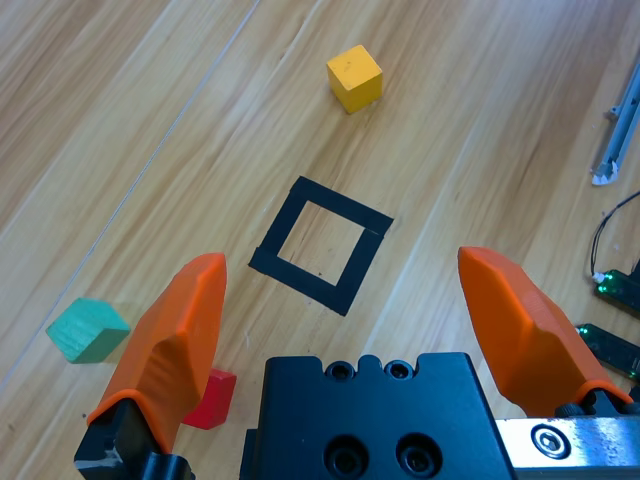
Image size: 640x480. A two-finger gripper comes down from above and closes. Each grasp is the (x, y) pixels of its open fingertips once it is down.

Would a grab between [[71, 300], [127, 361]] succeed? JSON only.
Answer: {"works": true}

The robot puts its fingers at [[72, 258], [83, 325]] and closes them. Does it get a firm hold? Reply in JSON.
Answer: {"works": false, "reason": "finger_hits_object"}

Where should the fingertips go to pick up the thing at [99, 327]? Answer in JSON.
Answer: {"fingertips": [[69, 368], [132, 302]]}

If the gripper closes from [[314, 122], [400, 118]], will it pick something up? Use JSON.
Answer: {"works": false, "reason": "slips"}

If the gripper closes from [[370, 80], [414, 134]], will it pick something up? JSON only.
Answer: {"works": false, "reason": "finger_hits_object"}

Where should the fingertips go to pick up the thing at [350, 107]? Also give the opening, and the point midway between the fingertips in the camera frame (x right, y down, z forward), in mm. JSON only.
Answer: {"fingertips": [[313, 94], [397, 88]], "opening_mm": 85, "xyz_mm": [37, -154, 399]}

